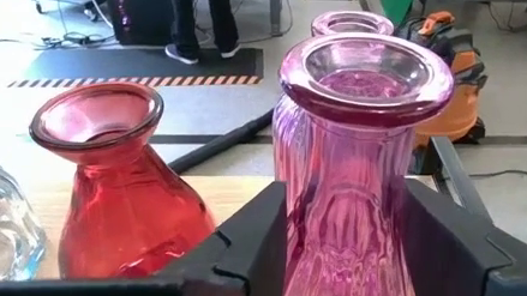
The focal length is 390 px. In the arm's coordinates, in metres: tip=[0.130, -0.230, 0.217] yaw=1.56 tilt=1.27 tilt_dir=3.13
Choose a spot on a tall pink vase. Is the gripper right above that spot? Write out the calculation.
Tall pink vase: at (358, 156)
Where the gripper would land: (345, 197)
Offset right in the picture ≈ 0.001 m
Offset up in the picture ≈ -0.006 m, ignoring height (the point only appears above the landing spot because of the viewpoint)
Picture right, in the arm's axes = (cos(yaw), sin(yaw)) = (cos(1.56), sin(1.56)) = (0.011, 1.000)
Picture up, in the arm's axes = (-sin(yaw), cos(yaw)) = (-1.000, 0.011)
Move = offset right · picture right + offset up · picture up = 0.001 · (0.011, 1.000) + (-0.006) · (-1.000, 0.011) = (0.006, 0.001) m
Goal = tip + move = (0.130, -0.230) + (0.006, 0.001) = (0.136, -0.229) m
Length of the move = √(0.006² + 0.001²) = 0.006 m
Lined up (within 0.02 m)? 0.006 < 0.02, so yes
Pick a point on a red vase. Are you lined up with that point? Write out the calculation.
Red vase: at (114, 186)
Where the gripper would land: (345, 197)
Offset right in the picture ≈ -0.080 m
Offset up in the picture ≈ 0.023 m
Picture right, in the arm's axes = (cos(yaw), sin(yaw)) = (cos(1.56), sin(1.56)) = (0.011, 1.000)
Picture up, in the arm's axes = (-sin(yaw), cos(yaw)) = (-1.000, 0.011)
Move = offset right · picture right + offset up · picture up = -0.080 · (0.011, 1.000) + 0.023 · (-1.000, 0.011) = (-0.024, -0.080) m
Goal = tip + move = (0.130, -0.230) + (-0.024, -0.080) = (0.106, -0.310) m
Length of the move = √((-0.024)² + (-0.080)²) = 0.084 m
Lined up (within 0.02 m)? 0.084 ≥ 0.02, so no
